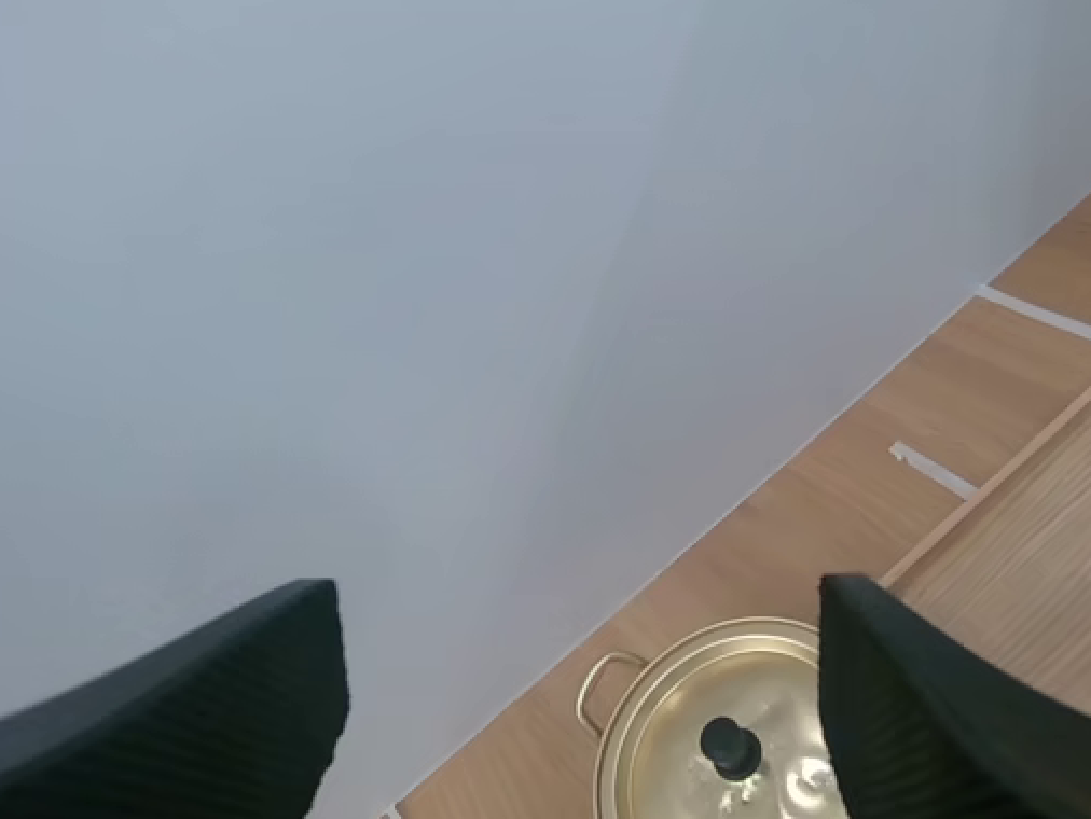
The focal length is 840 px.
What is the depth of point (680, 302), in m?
0.545
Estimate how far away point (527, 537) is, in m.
0.563
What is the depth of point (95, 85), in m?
0.334
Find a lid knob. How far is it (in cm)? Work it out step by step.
Location: (732, 748)
Edges: (707, 724), (754, 771)
Span in the image = √((754 - 707)² + (771 - 724)²) = 66 px
Actual span ≈ 3.5 cm
Depth = focal length · actual span / span in the image = 840 · 3.5 / 66 = 44.5 cm
